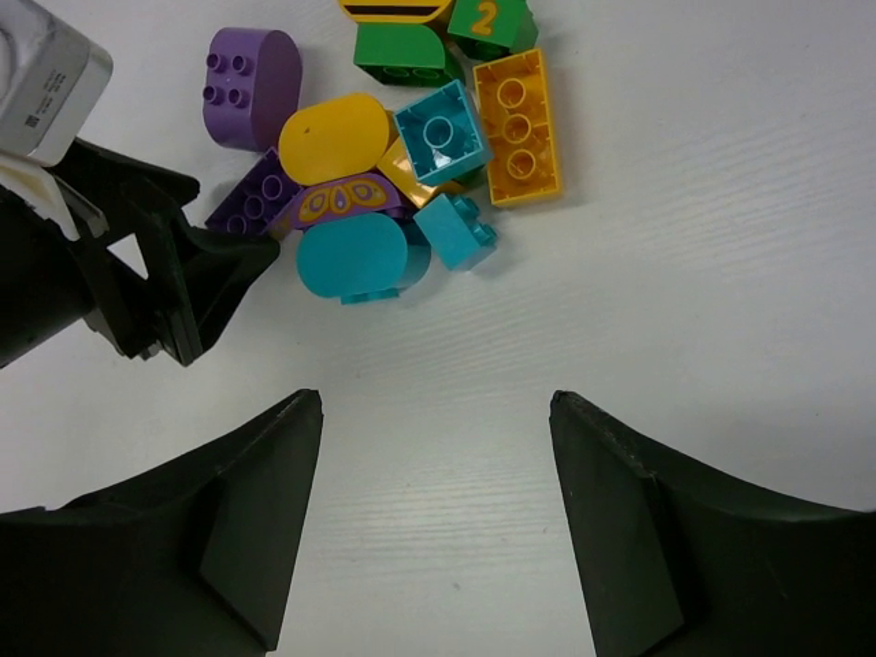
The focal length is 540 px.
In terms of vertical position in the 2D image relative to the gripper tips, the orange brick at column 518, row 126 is further up.
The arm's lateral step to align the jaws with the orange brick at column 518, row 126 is 4cm to the right.
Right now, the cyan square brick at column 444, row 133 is 13cm from the gripper tips.
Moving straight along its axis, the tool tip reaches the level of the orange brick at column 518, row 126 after 15cm.
